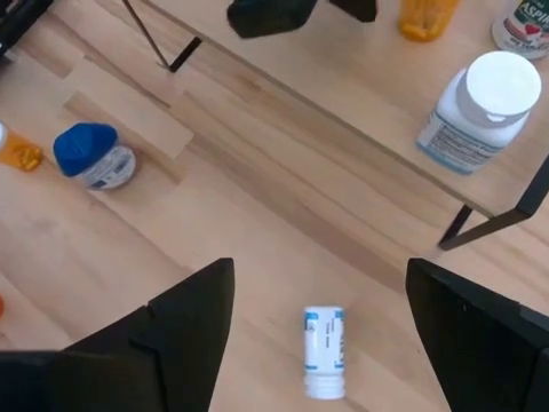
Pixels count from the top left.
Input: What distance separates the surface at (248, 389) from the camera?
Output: ~15.3 inches
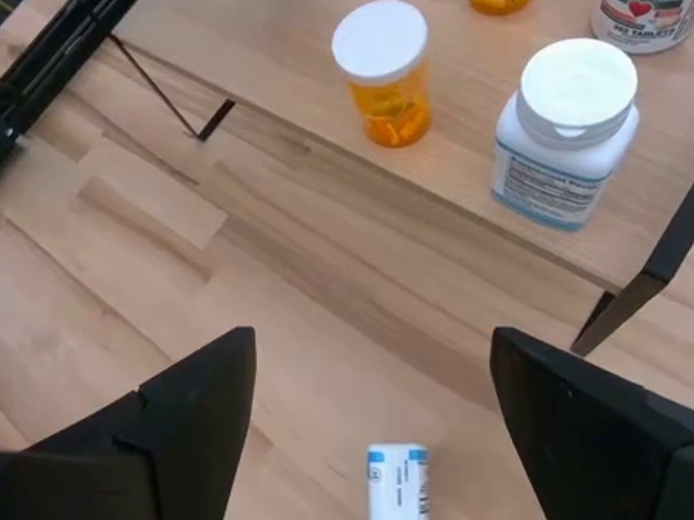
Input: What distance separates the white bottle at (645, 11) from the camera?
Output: ~9.7 inches
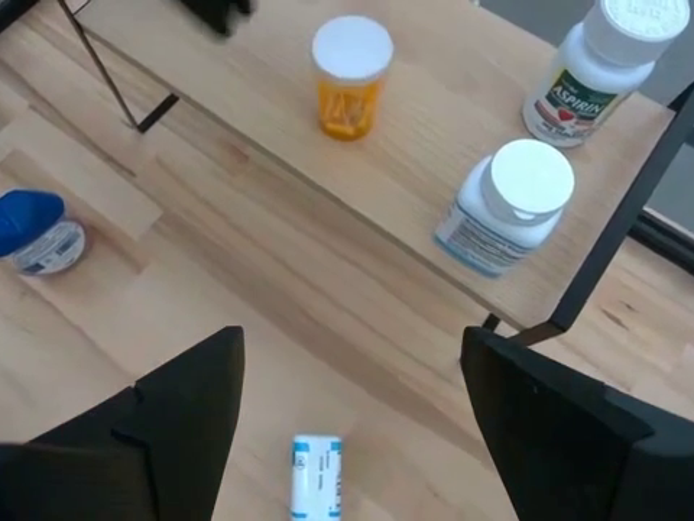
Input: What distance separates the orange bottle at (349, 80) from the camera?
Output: ~10.2 inches
